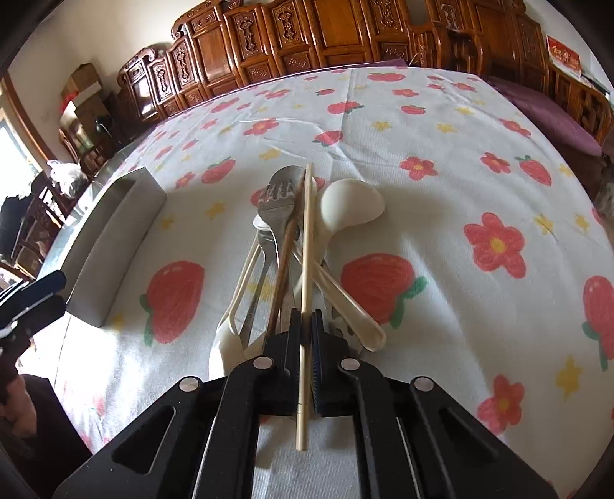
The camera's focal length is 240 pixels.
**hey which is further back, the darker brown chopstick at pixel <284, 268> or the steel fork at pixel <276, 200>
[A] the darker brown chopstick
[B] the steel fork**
B

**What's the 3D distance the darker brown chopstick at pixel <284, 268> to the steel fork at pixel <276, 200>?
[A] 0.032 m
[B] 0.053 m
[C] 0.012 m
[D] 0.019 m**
B

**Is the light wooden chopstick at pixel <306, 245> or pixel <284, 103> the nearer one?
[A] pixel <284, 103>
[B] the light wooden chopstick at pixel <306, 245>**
B

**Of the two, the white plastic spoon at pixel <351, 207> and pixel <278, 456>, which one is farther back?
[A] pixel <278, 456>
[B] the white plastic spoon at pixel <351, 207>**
B

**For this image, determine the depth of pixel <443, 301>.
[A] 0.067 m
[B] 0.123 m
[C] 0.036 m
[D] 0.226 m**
B

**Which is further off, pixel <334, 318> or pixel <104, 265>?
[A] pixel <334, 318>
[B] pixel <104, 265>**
B

